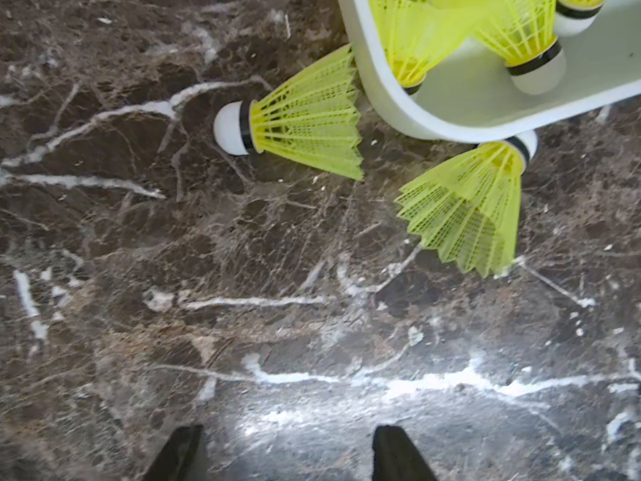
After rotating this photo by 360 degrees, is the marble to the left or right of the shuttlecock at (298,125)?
Left
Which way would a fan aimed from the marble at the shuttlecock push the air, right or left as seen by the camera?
Right
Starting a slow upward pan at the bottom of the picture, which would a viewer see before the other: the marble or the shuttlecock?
The marble
